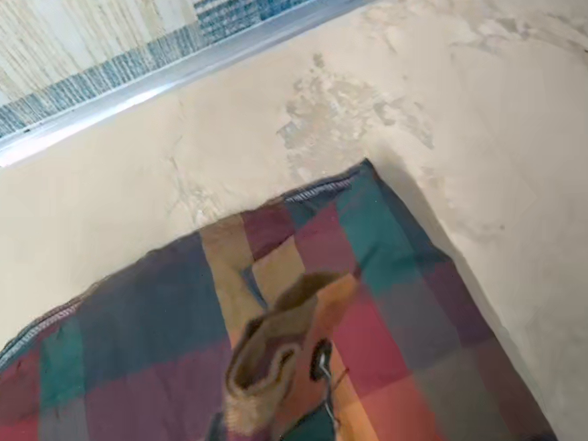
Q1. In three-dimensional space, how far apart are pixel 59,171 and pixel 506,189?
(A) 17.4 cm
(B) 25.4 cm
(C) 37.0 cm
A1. C

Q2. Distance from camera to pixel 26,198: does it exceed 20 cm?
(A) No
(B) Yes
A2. B

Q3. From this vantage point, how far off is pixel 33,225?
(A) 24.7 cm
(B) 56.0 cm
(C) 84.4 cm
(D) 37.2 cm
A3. D

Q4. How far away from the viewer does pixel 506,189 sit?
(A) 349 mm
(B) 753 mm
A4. A

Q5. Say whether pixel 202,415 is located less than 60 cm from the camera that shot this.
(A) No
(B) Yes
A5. B

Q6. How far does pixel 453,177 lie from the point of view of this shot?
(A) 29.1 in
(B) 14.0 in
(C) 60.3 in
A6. B

